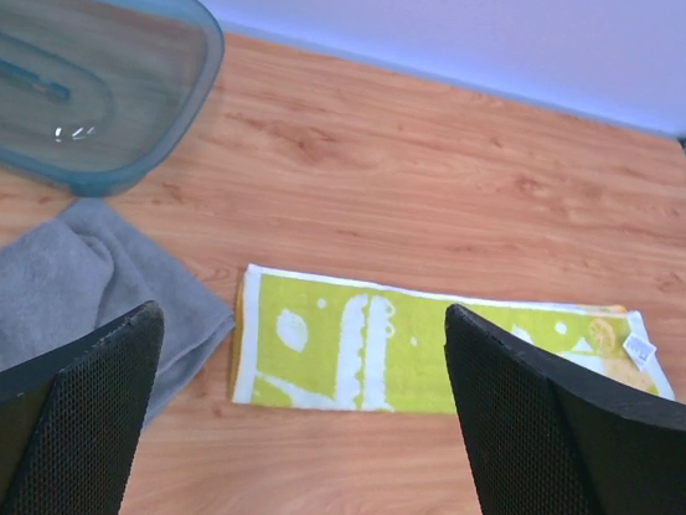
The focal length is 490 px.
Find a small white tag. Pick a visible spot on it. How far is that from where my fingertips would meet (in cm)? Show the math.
Where the fingertips would meet: pixel (302, 322), depth ~ 14.9 cm
Small white tag: pixel (640, 350), depth ~ 55.2 cm
Forward = object depth - fingertip depth = 55.2 - 14.9 = 40.3 cm
Right of the fingertips ~ 38.7 cm
Down from the fingertips ~ 8.9 cm
Distance = sqrt(forward**2 + right**2 + down**2) = sqrt(40.3**2 + 38.7**2 + 8.9**2) = 56.6 cm
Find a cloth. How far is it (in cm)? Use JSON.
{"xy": [324, 341], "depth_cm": 44.7}
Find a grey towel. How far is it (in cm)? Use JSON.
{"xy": [83, 267], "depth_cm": 33.7}
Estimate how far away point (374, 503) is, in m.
0.40
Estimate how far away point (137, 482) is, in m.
0.36
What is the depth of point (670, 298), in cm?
63.2
